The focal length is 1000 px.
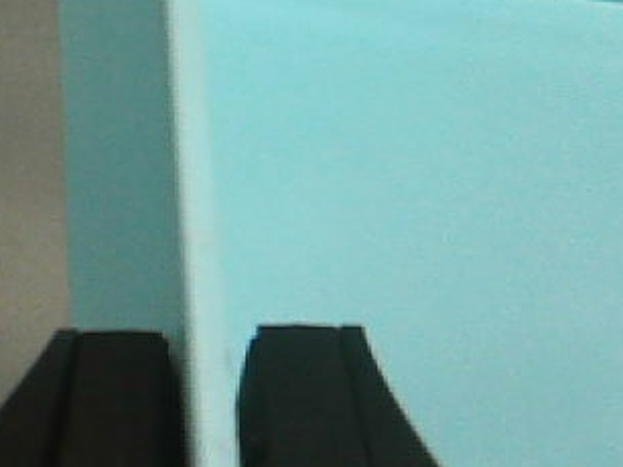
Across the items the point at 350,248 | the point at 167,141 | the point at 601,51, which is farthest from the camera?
the point at 601,51

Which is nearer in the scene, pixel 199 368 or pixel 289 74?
pixel 199 368

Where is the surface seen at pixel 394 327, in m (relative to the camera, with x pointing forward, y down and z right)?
(0.200, 0.018, 0.016)

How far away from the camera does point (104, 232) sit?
0.494ft

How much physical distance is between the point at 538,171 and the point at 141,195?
14.4 cm

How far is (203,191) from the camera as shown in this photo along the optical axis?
11.5 centimetres

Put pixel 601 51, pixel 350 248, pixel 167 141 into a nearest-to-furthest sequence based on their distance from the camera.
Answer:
pixel 167 141
pixel 350 248
pixel 601 51

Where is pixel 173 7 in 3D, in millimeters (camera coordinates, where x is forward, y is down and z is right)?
(106, -24, -15)

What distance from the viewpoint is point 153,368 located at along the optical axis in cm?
10.2

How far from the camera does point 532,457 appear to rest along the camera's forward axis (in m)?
0.204

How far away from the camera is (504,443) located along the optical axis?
202 millimetres

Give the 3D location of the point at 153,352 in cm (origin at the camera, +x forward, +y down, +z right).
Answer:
(10.4, 1.2, -1.6)

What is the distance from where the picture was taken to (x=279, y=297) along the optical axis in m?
0.195

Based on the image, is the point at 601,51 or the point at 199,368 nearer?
the point at 199,368

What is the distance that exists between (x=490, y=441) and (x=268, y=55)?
0.087m

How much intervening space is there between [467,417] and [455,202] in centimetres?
4.6

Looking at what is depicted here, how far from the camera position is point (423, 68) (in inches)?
9.19

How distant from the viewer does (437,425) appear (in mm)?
203

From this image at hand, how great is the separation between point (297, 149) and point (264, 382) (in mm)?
110

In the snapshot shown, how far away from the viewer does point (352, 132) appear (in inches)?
8.38

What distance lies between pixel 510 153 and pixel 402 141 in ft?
0.101

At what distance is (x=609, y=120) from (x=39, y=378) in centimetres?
20.4

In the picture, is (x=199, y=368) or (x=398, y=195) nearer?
(x=199, y=368)
